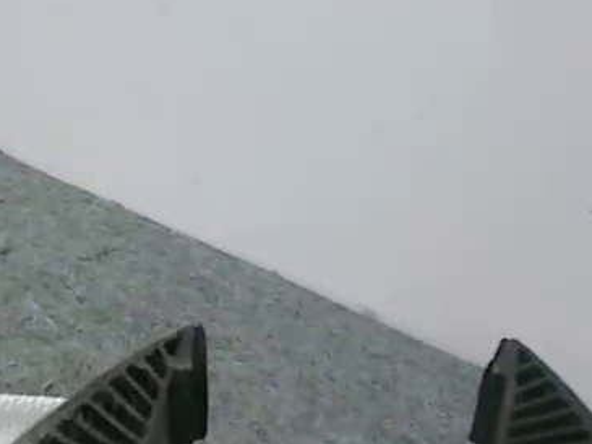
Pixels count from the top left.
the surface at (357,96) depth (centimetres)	40.7
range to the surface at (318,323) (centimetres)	45.1
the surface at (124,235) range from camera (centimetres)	46.2
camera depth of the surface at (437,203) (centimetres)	42.4
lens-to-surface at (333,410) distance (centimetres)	39.5
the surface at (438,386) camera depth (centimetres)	43.7
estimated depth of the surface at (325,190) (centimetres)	44.1
